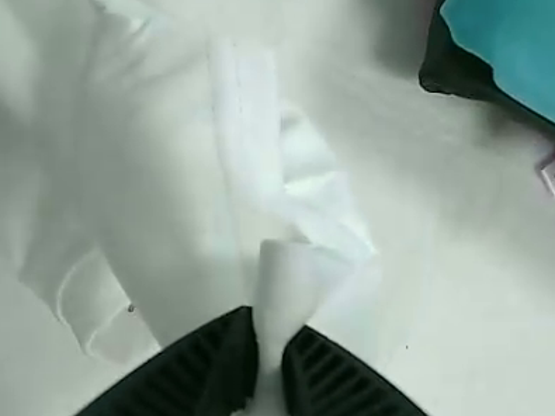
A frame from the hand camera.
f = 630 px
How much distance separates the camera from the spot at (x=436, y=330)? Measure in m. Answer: 0.238m.
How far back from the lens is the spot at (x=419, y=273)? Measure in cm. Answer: 23.8cm.
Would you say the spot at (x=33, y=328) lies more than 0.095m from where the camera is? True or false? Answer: True.
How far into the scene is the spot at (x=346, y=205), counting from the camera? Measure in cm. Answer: 22.9cm.
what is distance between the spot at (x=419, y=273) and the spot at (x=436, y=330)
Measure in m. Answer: 0.023m.
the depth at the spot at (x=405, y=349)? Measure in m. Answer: 0.235m.
